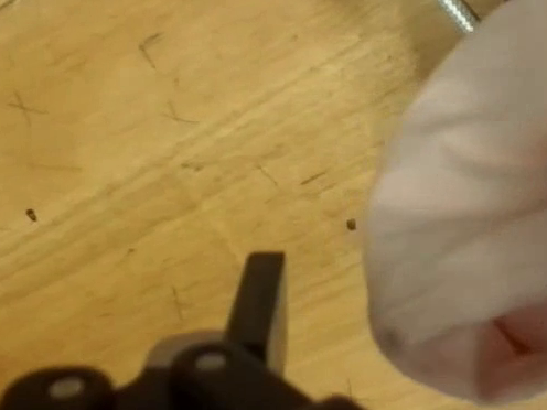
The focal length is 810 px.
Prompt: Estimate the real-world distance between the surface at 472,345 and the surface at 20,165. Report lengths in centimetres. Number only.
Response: 23.3

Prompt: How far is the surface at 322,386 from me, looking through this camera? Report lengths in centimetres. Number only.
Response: 36.0

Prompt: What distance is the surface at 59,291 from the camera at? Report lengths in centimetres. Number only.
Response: 38.4

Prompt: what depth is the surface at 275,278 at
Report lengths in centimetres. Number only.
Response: 14.5

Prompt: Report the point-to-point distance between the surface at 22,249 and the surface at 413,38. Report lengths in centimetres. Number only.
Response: 20.5

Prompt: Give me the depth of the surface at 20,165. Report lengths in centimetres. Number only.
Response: 35.9

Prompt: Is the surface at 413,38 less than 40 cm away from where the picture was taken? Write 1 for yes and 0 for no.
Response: 1

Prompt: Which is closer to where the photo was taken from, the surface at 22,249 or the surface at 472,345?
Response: surface at 472,345

